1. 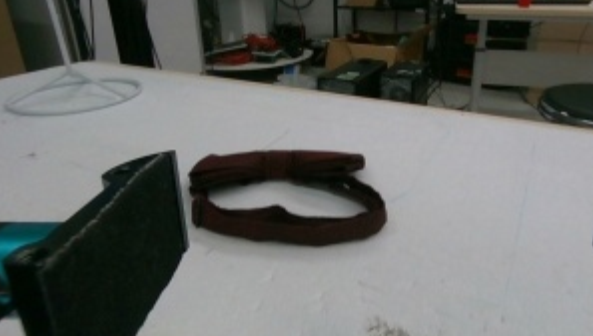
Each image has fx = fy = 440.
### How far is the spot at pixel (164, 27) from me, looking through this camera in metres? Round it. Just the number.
2.4

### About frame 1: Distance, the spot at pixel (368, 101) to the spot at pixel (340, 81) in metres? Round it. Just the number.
1.3

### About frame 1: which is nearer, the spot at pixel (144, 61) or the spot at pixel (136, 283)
spot at pixel (136, 283)

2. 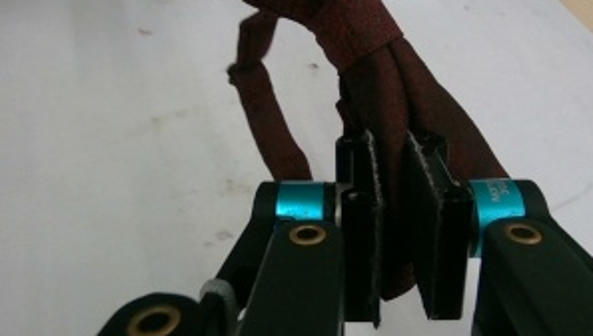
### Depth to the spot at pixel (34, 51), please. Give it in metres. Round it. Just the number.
0.3

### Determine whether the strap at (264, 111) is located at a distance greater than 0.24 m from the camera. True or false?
False

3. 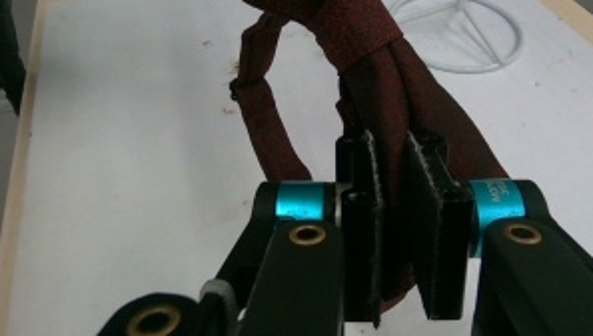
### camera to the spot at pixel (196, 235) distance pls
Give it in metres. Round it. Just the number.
0.3

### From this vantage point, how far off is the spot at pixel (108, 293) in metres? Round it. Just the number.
0.3

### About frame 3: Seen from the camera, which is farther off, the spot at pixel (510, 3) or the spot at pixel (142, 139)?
spot at pixel (510, 3)

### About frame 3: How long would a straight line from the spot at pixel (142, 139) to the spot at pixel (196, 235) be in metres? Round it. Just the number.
0.1

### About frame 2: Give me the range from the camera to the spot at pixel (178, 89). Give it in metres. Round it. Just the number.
0.3

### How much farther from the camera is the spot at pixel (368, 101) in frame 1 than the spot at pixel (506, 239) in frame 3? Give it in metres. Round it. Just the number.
0.4

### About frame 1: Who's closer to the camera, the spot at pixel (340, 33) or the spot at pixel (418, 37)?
spot at pixel (418, 37)

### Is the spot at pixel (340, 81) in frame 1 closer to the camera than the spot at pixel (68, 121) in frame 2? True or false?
False

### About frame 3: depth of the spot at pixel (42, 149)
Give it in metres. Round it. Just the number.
0.3

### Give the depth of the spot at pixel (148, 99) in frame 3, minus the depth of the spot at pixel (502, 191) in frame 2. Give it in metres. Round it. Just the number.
0.3

